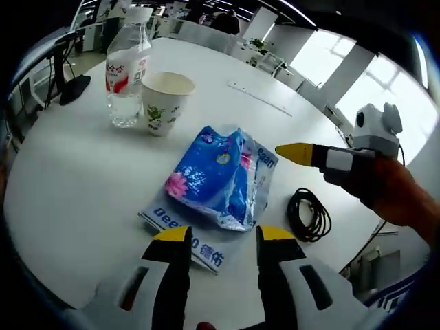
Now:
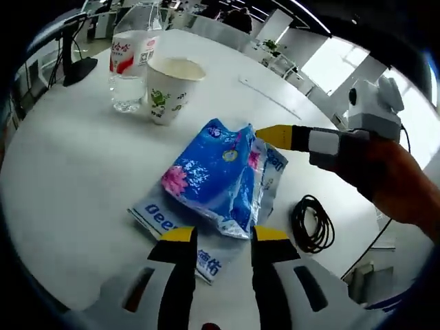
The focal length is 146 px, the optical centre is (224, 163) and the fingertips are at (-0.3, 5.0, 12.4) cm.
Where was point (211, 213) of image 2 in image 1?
[210, 210]
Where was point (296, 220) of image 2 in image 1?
[292, 212]
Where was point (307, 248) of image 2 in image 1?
[305, 238]
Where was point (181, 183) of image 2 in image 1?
[182, 187]
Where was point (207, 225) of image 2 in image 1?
[207, 220]
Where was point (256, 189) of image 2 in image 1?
[249, 187]
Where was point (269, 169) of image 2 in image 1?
[261, 167]
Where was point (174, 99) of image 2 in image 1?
[168, 112]
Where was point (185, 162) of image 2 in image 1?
[184, 168]
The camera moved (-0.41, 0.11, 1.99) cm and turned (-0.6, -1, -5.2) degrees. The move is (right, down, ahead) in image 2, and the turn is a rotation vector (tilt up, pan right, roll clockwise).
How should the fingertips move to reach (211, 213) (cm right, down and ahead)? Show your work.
Same point in image 1: (210, 210)
Lens distortion: small
Without the rotation = (210, 210) rotated by (0.6, 1, 5.2) degrees = (208, 207)
Parallax in y = 207 − 213 = -6 px, too small to triangulate
Depth by eye ≈ 11.3 cm
Right of the camera = (x − centre x) × depth / focal length = (211 − 224) × 11.3 / 146 = -1.0 cm
Down from the camera = (y − centre y) × depth / focal length = (213 − 163) × 11.3 / 146 = 3.9 cm
Offset = (right, down, depth) − fingertips = (-1.0, 3.9, 11.3) − (-0.3, 5.0, 12.4) = (-0.7, -1.1, -1.1) cm
Between the fingers? maybe
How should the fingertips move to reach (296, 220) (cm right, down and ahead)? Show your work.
Same point in image 1: (292, 212)
Lens distortion: too large to triangulate
Depth by eye ≈ 19.5 cm
Right of the camera ≈ 11.3 cm
Down from the camera ≈ 8.8 cm
Offset = (right, down, depth) − fingertips = (11.3, 8.8, 19.5) − (-0.3, 5.0, 12.4) = (11.6, 3.8, 7.1) cm
Between the fingers? no
